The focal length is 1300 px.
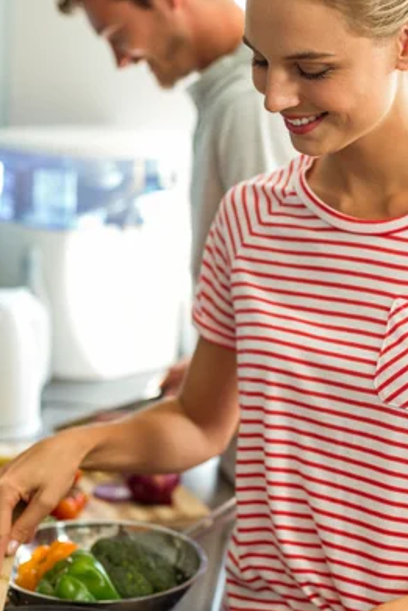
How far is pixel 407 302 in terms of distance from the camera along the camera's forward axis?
3.92ft

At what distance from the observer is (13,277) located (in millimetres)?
2719

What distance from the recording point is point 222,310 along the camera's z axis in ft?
4.50

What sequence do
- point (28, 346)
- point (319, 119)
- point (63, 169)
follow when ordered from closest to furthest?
point (319, 119)
point (28, 346)
point (63, 169)

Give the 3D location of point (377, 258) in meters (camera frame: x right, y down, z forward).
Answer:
(0.16, -0.04, 1.21)

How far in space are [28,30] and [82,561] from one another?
1781mm

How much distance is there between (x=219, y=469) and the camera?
2.08m

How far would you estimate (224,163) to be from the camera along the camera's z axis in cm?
187

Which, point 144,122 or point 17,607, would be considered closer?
point 17,607

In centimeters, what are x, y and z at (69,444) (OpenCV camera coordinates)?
(-14, 14, 133)

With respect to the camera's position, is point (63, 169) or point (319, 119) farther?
point (63, 169)

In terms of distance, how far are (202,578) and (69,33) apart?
1.65 meters

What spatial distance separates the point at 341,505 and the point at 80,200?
155 centimetres

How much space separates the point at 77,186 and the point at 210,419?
131cm

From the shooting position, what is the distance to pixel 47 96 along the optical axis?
299 cm

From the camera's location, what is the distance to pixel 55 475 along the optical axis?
51.4 inches

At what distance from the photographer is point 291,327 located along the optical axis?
1.26 metres

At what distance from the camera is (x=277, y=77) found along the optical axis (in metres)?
1.12

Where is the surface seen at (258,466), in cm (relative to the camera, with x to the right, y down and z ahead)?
(6, 16, 131)

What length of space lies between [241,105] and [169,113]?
1.10 meters

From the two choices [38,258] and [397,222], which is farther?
[38,258]

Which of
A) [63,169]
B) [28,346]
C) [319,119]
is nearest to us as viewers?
[319,119]

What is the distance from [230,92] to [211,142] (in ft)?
0.26
